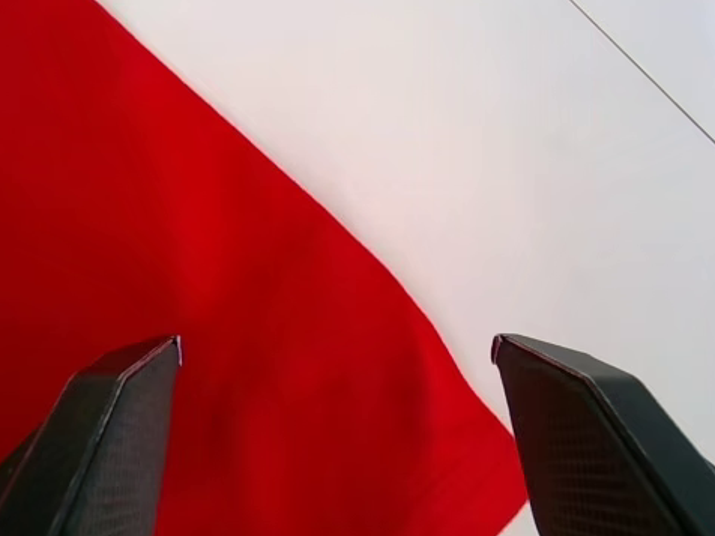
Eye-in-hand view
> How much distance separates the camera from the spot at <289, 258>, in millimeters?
128
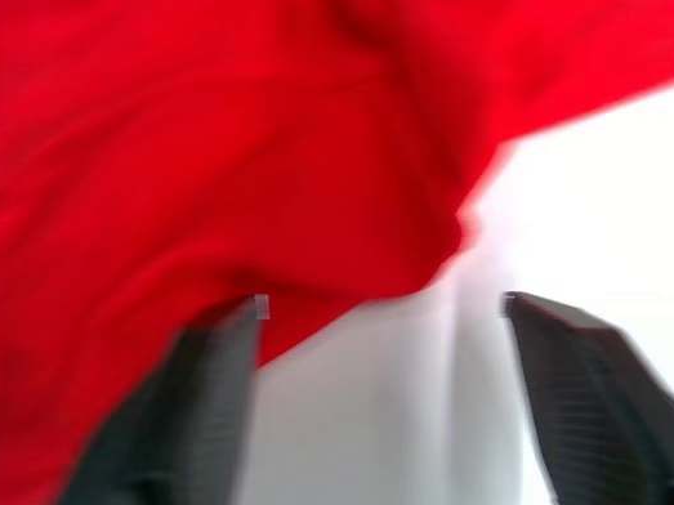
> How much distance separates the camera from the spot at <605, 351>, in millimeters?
70
